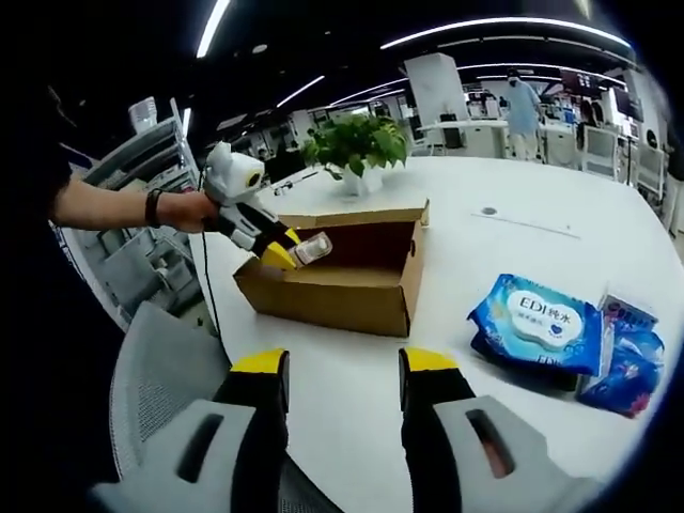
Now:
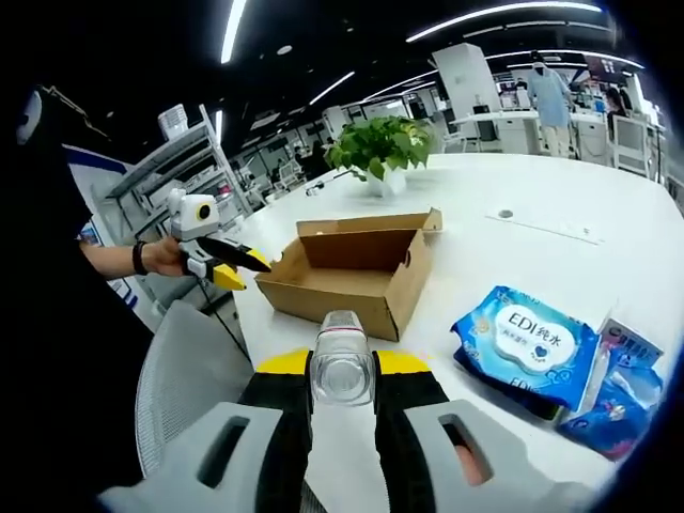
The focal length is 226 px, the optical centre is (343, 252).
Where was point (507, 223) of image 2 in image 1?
[491, 220]
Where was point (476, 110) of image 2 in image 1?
[443, 118]
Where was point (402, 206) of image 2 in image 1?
[379, 204]
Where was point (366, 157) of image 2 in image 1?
[344, 154]
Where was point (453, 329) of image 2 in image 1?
[470, 317]
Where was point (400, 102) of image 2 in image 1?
[366, 108]
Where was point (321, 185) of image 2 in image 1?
[289, 185]
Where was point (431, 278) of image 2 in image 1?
[426, 271]
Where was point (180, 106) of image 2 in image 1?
[150, 99]
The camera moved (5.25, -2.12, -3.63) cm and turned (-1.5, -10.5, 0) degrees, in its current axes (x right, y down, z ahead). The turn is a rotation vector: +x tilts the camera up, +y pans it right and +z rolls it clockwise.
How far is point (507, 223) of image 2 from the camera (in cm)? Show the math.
Match in image 1: (491, 220)
Lens distortion: too large to triangulate
Depth by eye ≈ 39.0 cm
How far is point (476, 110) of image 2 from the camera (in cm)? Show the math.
Match in image 1: (443, 118)
Lens distortion: too large to triangulate
Depth by eye ≈ 364.3 cm
